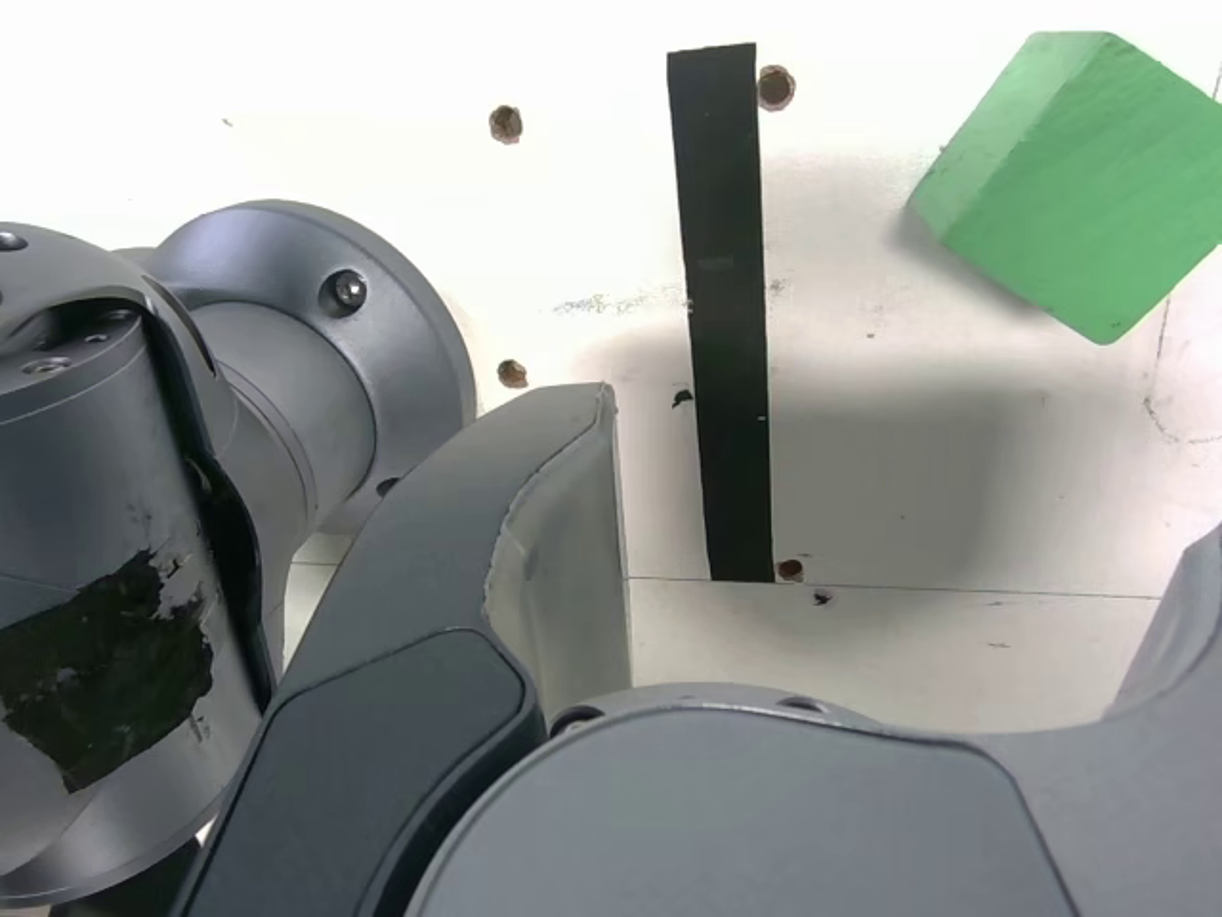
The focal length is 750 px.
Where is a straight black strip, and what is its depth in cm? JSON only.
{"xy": [715, 125], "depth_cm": 17.3}
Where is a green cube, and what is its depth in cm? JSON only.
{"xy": [1075, 186], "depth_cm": 12.9}
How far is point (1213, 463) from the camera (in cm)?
18.7
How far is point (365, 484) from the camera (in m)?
0.220
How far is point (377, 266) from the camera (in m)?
0.197
